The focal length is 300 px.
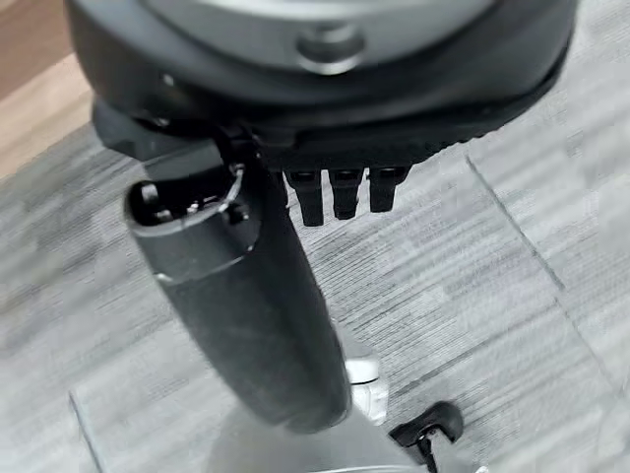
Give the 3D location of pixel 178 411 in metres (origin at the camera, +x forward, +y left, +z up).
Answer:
(0.633, 0.291, -0.352)

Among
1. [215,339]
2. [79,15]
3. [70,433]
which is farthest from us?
[70,433]

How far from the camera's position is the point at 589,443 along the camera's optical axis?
521 millimetres

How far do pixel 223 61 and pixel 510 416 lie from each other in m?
0.711

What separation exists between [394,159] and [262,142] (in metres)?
0.034

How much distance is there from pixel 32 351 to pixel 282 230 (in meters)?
0.946

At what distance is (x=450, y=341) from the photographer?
577 mm

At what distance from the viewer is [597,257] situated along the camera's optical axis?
1.846 feet

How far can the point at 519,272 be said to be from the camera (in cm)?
57.8

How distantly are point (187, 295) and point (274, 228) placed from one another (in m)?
0.025

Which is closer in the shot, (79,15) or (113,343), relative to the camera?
(79,15)

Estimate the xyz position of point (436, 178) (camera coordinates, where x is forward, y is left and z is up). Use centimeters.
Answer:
(62.3, -25.5, 14.2)

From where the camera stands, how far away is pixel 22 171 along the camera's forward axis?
69.5 centimetres

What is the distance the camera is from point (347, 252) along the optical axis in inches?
24.67

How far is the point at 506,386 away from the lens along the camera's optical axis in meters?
0.553

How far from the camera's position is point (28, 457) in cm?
66.8

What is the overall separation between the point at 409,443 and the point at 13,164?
41.45 inches

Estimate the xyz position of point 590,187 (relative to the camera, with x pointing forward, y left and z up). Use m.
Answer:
(0.583, -0.543, 0.116)

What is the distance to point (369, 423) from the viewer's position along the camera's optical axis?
0.182 metres

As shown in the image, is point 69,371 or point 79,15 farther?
point 69,371

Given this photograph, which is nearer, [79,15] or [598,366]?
[79,15]

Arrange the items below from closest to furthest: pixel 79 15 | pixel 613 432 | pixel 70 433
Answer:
1. pixel 79 15
2. pixel 613 432
3. pixel 70 433

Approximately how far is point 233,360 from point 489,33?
0.087m
